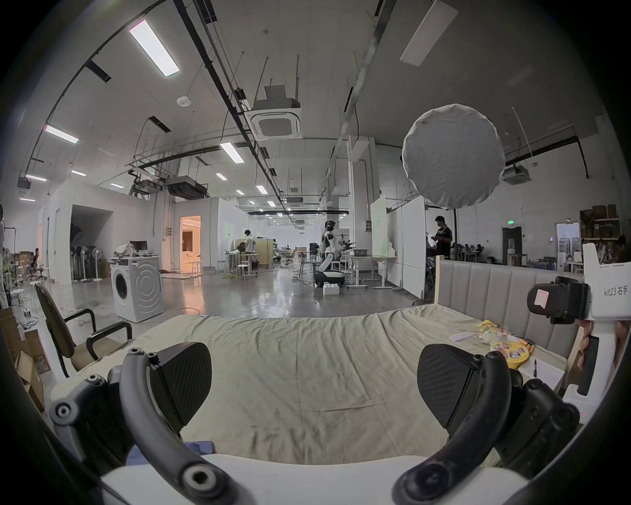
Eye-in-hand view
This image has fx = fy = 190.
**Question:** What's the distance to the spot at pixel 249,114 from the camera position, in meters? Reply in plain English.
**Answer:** Maybe 2.55 m.

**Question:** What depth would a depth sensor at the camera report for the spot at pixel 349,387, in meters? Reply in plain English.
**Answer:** That's 0.51 m.

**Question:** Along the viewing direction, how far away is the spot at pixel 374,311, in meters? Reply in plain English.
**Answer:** Estimated at 2.60 m.

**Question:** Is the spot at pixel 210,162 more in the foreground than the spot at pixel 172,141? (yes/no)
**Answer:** no

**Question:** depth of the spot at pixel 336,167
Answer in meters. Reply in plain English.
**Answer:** 7.12 m, roughly.

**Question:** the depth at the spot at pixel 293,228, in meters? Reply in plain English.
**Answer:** Close to 7.46 m.

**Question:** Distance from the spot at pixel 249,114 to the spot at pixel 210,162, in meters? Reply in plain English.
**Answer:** My estimate is 5.30 m.

